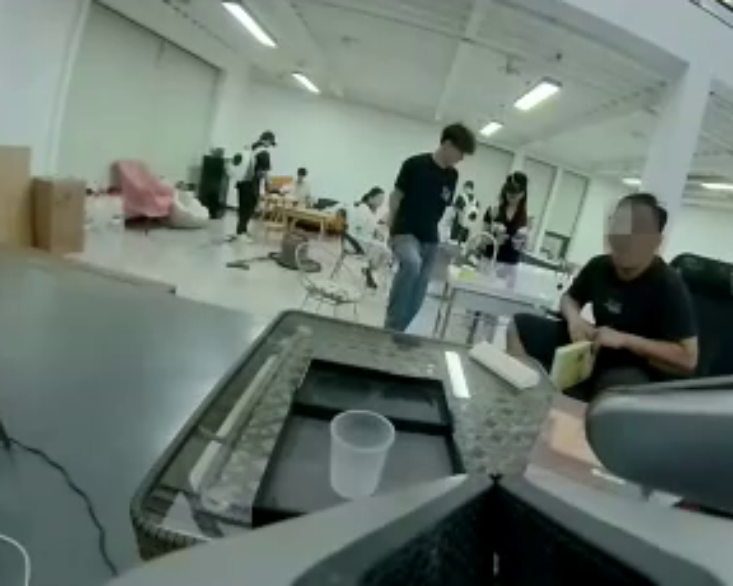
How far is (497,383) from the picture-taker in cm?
74.0

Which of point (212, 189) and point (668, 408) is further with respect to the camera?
point (212, 189)

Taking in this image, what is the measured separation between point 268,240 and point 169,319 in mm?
3438

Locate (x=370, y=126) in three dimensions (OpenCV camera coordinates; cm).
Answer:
(-2.1, -237.1, 533.2)

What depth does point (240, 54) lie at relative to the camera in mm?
5320

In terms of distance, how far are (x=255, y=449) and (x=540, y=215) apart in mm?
5260

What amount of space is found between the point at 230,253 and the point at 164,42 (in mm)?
3053

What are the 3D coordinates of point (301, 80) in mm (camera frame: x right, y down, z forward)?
(-1039, -2994, 5251)

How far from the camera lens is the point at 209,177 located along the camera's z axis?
6.191 m

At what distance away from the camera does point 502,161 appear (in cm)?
529.4

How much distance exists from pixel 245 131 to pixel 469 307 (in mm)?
4795

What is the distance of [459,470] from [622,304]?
1084mm

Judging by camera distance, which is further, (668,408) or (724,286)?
(724,286)

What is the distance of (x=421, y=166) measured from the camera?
2467 mm

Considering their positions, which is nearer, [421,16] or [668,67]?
[668,67]

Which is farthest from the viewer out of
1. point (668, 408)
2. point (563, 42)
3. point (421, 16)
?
point (421, 16)

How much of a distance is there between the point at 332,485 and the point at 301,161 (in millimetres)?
5709

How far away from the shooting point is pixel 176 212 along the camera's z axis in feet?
17.385

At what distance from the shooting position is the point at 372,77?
4870 mm

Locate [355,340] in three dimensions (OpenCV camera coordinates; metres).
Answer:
(-0.026, 0.101, 0.842)

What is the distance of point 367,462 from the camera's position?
1.251ft

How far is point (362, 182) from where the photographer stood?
556.1 cm

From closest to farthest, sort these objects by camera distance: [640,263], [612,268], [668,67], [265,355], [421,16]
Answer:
[265,355] → [640,263] → [612,268] → [668,67] → [421,16]
